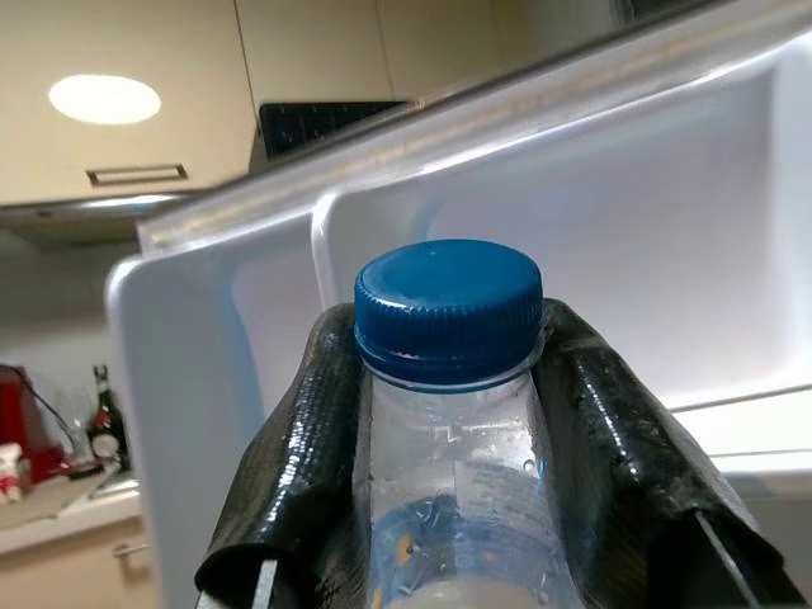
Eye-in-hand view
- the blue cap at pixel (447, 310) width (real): 2.7 cm
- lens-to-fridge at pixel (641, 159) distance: 22.9 cm
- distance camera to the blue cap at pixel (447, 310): 6.6 cm
